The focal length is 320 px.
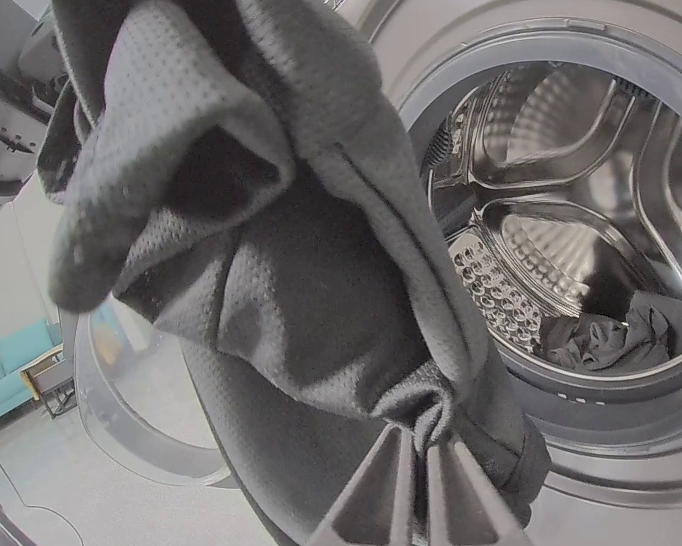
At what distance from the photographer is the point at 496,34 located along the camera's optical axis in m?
0.136

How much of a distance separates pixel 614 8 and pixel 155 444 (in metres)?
0.610

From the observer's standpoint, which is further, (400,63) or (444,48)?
(400,63)

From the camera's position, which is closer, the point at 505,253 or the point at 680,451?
the point at 680,451

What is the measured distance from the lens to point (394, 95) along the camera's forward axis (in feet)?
0.760

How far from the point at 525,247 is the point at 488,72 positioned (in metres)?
0.429

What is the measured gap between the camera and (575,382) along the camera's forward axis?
0.258 m

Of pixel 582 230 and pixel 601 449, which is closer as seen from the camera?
pixel 601 449

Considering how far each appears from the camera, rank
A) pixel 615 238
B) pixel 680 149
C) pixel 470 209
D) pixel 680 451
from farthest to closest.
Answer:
pixel 470 209
pixel 615 238
pixel 680 149
pixel 680 451

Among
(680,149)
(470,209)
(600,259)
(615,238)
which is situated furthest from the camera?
(470,209)

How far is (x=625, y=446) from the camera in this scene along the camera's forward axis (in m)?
0.163

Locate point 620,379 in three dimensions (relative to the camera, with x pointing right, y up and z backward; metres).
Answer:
(0.255, -0.107, -0.221)

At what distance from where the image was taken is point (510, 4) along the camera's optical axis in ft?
0.410

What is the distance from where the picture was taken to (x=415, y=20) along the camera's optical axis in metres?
0.180

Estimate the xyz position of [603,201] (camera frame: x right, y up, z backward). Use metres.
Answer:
(0.353, 0.096, -0.334)

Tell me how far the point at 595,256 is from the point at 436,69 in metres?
0.413

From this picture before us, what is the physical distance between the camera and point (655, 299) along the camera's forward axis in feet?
0.943

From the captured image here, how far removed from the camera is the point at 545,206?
0.418 metres

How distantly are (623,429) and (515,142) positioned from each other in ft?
1.416

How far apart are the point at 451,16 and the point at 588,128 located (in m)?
0.306

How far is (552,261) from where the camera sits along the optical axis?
0.466 metres

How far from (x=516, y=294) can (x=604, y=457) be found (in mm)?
348

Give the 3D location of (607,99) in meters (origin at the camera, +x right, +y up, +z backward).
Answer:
(0.330, 0.224, -0.281)
